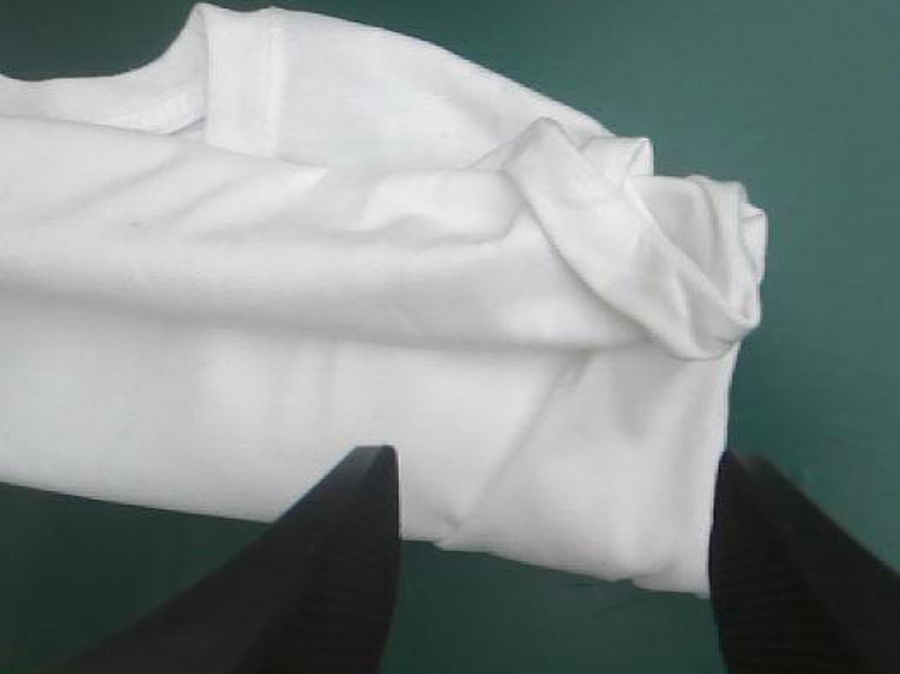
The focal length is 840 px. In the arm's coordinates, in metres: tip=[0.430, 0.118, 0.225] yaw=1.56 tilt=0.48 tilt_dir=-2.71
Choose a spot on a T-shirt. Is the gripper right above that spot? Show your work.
T-shirt: pixel (565, 301)
Where the gripper would land: (633, 433)
Offset right in the image ≈ -0.016 m
Offset up in the image ≈ 0.035 m
Image right, in the arm's axes = (cos(yaw), sin(yaw)) = (cos(1.56), sin(1.56)) = (0.011, 1.000)
Image up, in the arm's axes = (-sin(yaw), cos(yaw)) = (-1.000, 0.011)
Move = offset right × image right + offset up × image up = -0.016 × (0.011, 1.000) + 0.035 × (-1.000, 0.011) = (-0.035, -0.016) m
Goal = tip + move = (0.430, 0.118) + (-0.035, -0.016) = (0.395, 0.102) m
Distance to move = √((-0.035)² + (-0.016)²) = 0.038 m
Lined up (within 0.02 m)? 0.038 ≥ 0.02, so no
